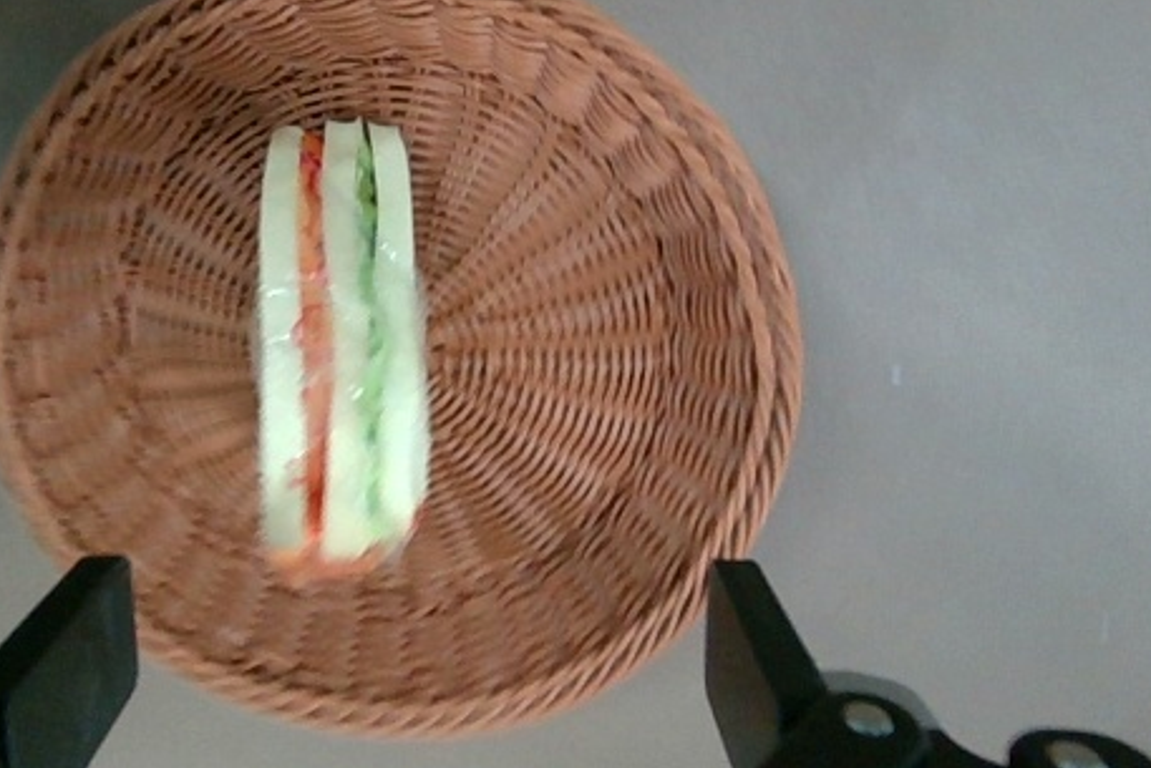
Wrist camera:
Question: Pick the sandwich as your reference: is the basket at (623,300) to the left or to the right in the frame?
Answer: right

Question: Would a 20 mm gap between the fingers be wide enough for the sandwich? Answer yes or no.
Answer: no

